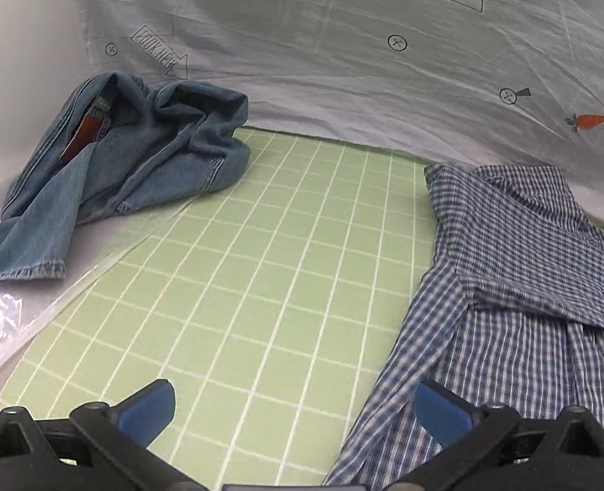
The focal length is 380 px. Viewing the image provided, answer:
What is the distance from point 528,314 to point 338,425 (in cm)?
23.8

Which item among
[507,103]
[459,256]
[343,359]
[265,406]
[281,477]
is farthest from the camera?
[507,103]

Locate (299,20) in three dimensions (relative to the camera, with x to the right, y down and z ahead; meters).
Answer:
(-0.001, -0.357, 0.517)

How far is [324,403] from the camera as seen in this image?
10.47 inches

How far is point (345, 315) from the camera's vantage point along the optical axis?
33.3cm

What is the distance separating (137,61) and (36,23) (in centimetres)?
22.2

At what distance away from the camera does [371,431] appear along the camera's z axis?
22.7 centimetres

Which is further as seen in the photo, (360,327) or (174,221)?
(174,221)

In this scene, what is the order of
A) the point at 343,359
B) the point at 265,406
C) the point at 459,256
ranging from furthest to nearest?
the point at 459,256
the point at 343,359
the point at 265,406

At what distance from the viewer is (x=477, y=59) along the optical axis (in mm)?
475

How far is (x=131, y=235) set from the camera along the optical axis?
39.2 centimetres

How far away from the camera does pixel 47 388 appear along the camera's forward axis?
24.5cm

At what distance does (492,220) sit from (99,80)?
487 millimetres

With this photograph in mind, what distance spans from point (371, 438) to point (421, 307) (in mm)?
133

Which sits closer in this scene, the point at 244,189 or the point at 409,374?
the point at 409,374

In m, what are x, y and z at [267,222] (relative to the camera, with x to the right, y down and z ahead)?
(-0.038, -0.026, 0.423)

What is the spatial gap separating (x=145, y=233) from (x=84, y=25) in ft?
1.670

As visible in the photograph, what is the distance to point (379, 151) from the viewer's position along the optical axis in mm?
588

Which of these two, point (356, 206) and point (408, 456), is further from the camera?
point (356, 206)

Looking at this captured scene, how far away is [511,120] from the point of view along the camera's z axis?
510 millimetres

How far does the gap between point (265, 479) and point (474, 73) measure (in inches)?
22.98

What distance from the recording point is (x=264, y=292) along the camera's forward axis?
346mm

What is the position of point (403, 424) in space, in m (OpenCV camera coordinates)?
(0.078, 0.133, 0.253)
